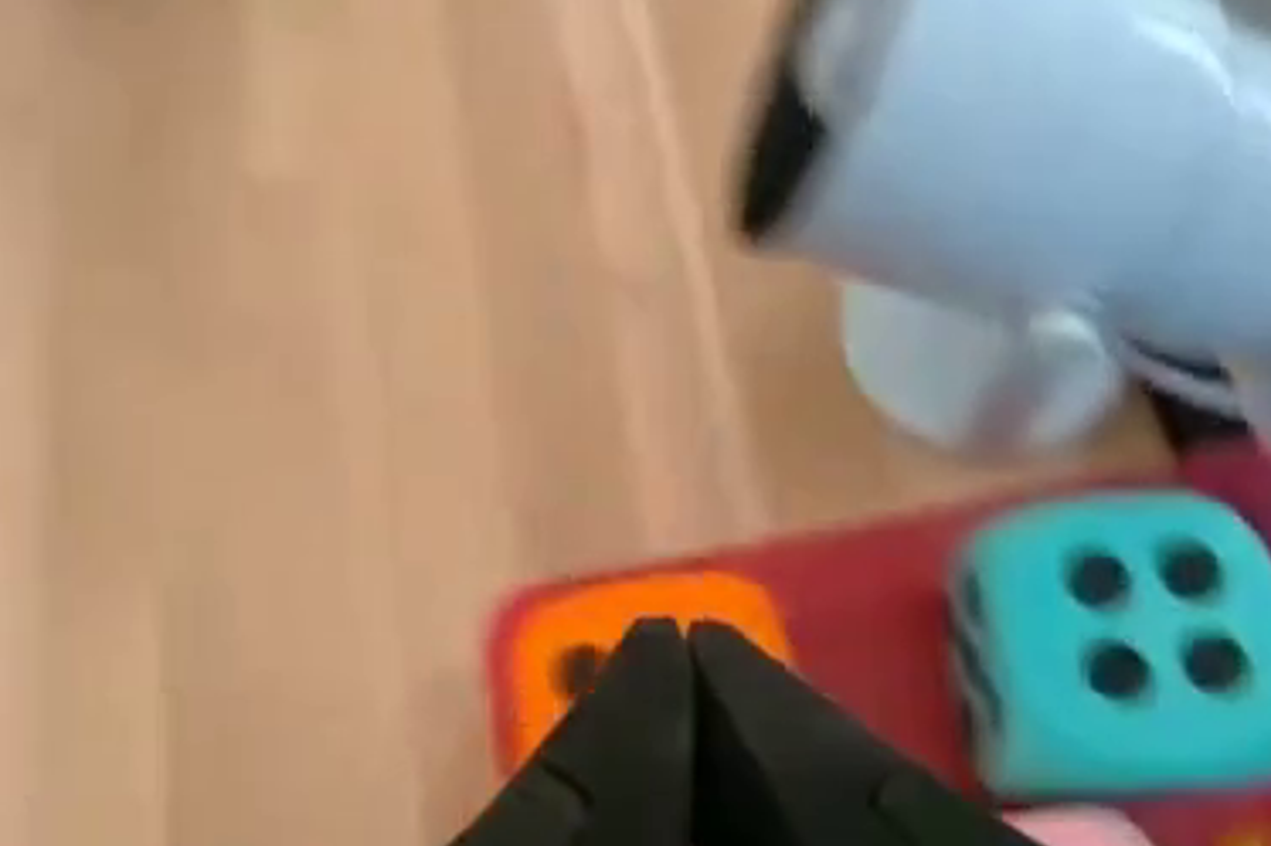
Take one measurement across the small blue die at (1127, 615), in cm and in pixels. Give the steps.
Actual size ≈ 8.5 cm
Opposite edges: (1118, 493), (1141, 794)
Apparent size = √((1141 − 1118)² + (794 − 493)²) = 302 px
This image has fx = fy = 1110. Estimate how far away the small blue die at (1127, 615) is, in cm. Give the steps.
Depth = focal length × actual size ÷ apparent size = 1110 × 8.5 ÷ 302 = 31.2 cm
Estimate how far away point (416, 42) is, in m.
0.51
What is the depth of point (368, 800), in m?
0.39
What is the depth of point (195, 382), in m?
0.46
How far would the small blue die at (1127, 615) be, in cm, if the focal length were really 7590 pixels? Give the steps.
Depth = focal length × actual size ÷ apparent size = 7590 × 8.5 ÷ 302 = 213.6 cm
